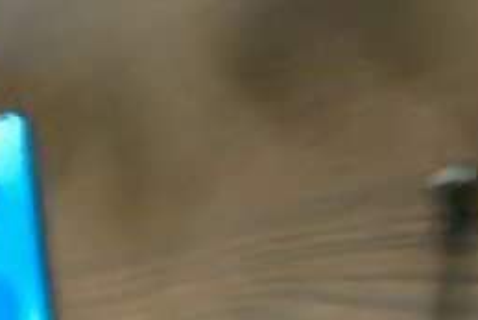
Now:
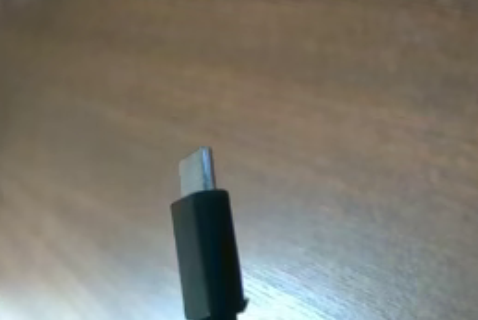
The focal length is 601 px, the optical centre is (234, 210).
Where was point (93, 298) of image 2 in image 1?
out of view
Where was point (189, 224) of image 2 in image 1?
moved
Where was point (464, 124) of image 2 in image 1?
out of view
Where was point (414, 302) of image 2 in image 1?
out of view
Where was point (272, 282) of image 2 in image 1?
out of view
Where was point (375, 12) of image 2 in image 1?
out of view
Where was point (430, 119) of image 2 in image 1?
out of view
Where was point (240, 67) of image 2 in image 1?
out of view
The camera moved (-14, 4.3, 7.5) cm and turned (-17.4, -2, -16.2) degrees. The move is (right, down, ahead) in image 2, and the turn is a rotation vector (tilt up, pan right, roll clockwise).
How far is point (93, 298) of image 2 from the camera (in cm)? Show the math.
Match in image 1: out of view, so can't triangulate
Depth ~ 49.5 cm
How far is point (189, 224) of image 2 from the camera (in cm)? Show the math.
Match in image 1: it moved, so can't triangulate
Depth ~ 10.2 cm
